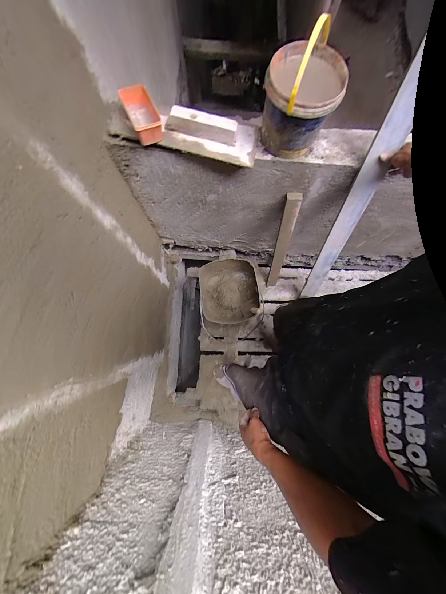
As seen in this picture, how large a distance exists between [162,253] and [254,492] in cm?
128.0

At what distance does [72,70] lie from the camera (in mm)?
572

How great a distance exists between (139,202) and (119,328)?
0.539 m

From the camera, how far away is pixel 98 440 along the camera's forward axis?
78.7 centimetres

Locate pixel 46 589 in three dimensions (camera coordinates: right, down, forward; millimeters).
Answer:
(-351, 579, 464)

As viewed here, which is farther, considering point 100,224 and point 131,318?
point 131,318

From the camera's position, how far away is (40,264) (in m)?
0.505

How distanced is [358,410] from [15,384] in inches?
22.22

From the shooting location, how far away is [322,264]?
1.110m

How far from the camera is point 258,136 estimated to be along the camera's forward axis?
2.535 ft

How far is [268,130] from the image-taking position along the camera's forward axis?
711 mm

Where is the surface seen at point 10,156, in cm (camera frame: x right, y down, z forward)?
(-38.0, -25.2, 41.9)

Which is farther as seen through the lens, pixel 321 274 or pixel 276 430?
pixel 321 274

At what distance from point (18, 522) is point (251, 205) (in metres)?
1.142

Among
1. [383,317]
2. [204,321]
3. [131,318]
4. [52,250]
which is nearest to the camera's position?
[383,317]

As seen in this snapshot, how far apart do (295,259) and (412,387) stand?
1.490 m

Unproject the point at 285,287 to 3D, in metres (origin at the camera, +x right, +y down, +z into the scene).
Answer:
(0.387, -0.057, 1.445)

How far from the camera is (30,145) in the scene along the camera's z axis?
45.3 centimetres

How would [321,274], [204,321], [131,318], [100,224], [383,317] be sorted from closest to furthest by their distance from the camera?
[383,317], [100,224], [131,318], [321,274], [204,321]

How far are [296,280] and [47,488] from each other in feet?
4.501

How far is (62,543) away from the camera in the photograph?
563 mm

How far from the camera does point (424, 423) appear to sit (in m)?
0.159
